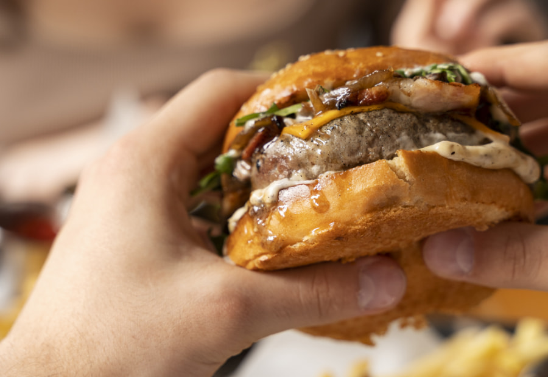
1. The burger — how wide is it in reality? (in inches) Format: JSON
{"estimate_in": 4}
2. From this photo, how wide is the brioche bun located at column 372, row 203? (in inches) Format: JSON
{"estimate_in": 4}
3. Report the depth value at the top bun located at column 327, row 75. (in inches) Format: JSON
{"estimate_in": 8}
